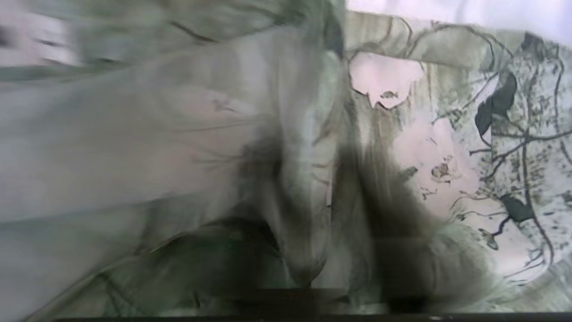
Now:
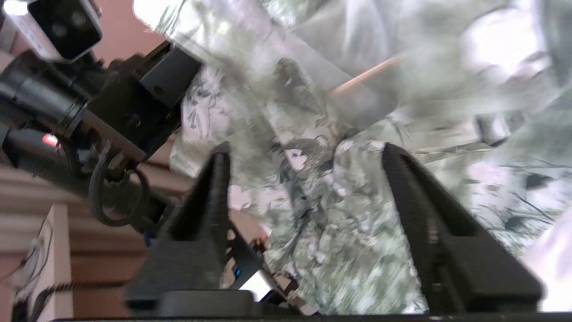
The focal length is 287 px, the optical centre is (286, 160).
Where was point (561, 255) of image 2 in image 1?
out of view
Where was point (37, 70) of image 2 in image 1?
out of view
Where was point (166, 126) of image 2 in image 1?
out of view
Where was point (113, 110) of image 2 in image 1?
out of view
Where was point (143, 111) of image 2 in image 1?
out of view
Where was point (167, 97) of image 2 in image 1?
out of view
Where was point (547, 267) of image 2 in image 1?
out of view
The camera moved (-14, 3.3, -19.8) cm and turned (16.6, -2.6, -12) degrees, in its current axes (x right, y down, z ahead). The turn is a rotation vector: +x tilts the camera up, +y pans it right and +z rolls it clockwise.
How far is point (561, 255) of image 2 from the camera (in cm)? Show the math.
In image 1: out of view, so can't triangulate
Depth by eye ≈ 31.7 cm
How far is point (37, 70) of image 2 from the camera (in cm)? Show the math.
In image 1: out of view, so can't triangulate
Depth by eye ≈ 22.9 cm
